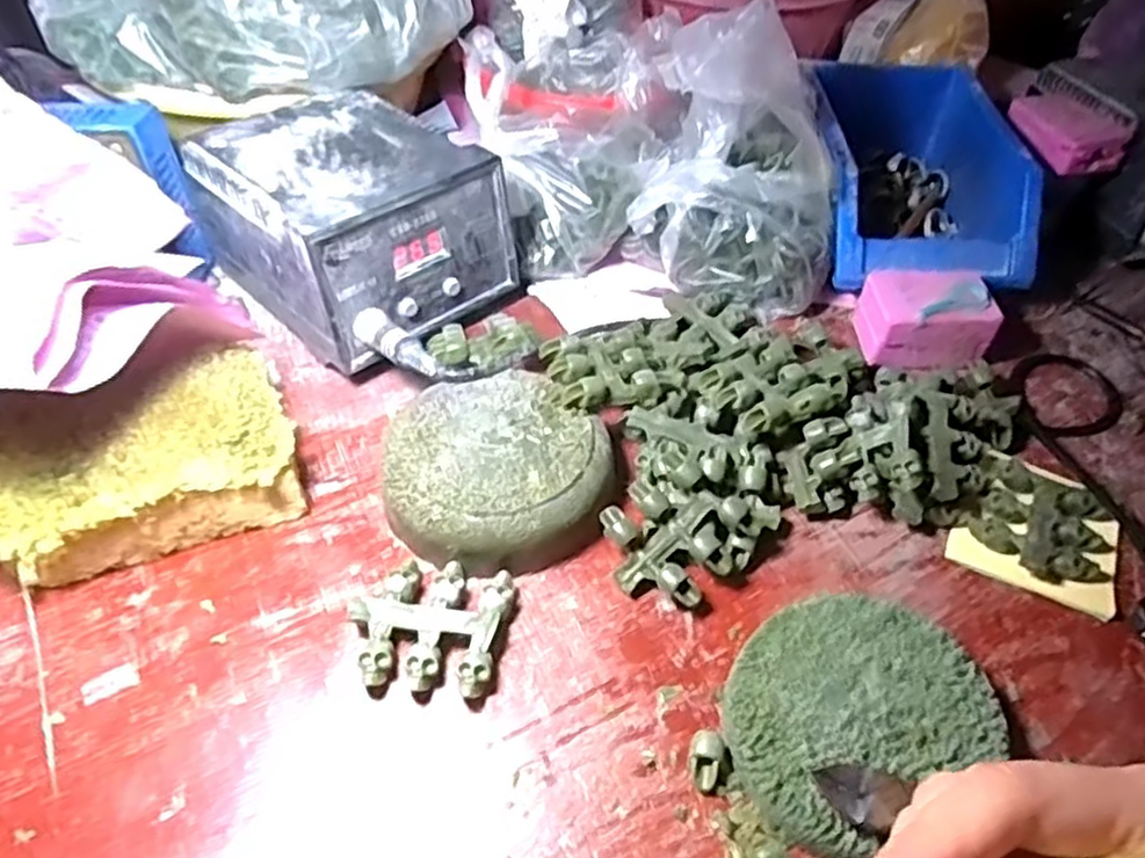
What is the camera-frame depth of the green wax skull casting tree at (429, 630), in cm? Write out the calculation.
Opposite edges: (348, 605), (516, 605)
Real size parallel to the image plane ≈ 7.0 cm
Size in the image = 516 - 348 = 168 px
Focal length ≈ 810 px
Depth = focal length · real size / size in the image = 810 · 7.0 / 168 = 33.8 cm
